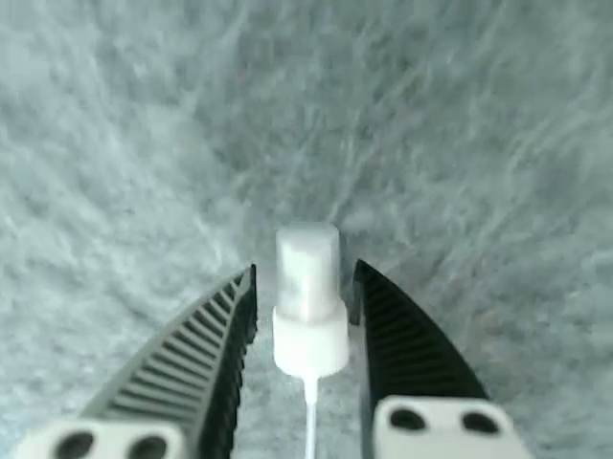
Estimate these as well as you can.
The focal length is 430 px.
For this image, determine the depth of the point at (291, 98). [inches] 4.3
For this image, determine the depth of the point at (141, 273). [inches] 5.2
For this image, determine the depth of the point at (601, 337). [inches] 5.7
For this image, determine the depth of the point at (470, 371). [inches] 3.4
